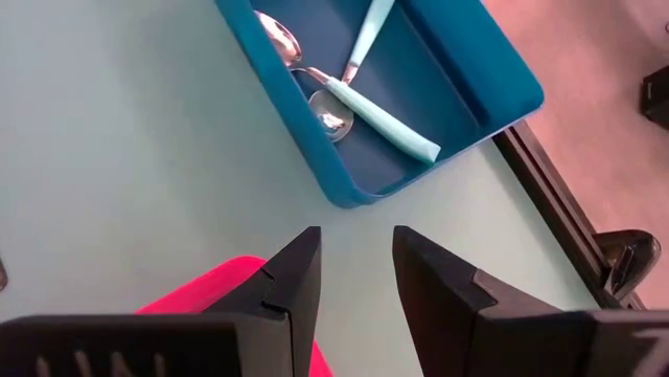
Give the lateral move that would center the gripper on the blue bin at pixel <444, 73>. Answer in a sentence. The side offset from the fingertips to the blue bin at pixel <444, 73> works out to 0.098 meters to the right.
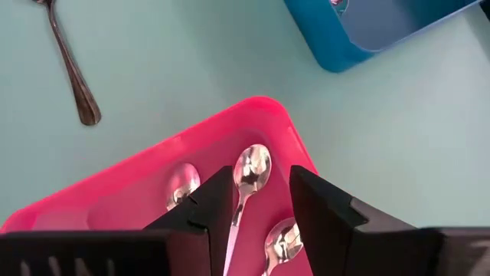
Give the lateral move that would center the gripper on the shallow pink plastic bin at pixel <115, 200>. Answer in a sentence. The side offset from the fingertips to the shallow pink plastic bin at pixel <115, 200> works out to 0.118 meters to the left.
